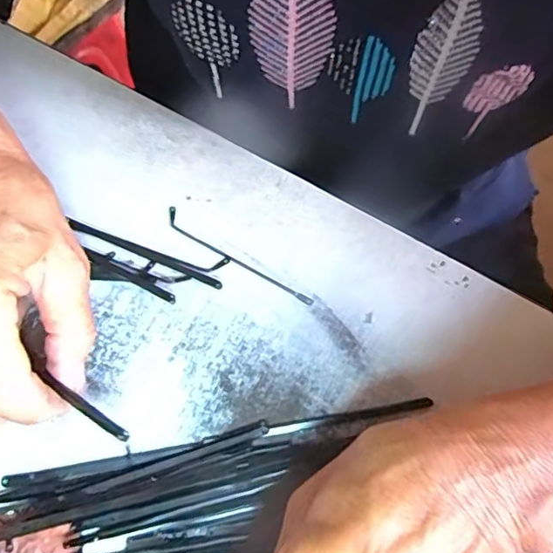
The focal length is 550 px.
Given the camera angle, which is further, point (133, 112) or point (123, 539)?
point (133, 112)

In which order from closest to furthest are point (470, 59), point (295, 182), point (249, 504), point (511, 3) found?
point (511, 3) → point (470, 59) → point (249, 504) → point (295, 182)

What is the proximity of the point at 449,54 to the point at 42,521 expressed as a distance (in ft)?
0.817

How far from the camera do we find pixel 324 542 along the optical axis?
165 mm

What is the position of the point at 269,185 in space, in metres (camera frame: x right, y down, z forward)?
(-0.003, -0.048, 0.290)

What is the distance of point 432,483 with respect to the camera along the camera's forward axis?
0.598 feet

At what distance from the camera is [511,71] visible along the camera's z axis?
0.213 metres

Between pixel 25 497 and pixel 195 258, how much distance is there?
0.126m

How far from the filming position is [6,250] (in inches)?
8.09

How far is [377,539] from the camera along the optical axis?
168 millimetres

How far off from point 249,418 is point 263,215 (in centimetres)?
10.0

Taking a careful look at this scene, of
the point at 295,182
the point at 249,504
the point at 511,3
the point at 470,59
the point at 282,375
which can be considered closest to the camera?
the point at 511,3

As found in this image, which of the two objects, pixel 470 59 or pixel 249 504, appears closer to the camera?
pixel 470 59

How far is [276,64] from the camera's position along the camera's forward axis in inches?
9.34

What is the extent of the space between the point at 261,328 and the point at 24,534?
129 mm

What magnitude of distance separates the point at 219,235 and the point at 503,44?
0.153 m

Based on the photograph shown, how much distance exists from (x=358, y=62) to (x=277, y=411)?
0.155 metres

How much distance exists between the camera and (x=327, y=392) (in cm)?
25.3

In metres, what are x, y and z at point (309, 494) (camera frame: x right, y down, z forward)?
(0.011, 0.076, 0.200)

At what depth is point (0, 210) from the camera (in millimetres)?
211

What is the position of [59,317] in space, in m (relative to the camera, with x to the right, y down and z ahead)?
(-0.090, 0.017, 0.232)

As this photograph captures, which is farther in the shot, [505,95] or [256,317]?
[256,317]

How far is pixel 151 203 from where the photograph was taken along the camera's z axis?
285mm
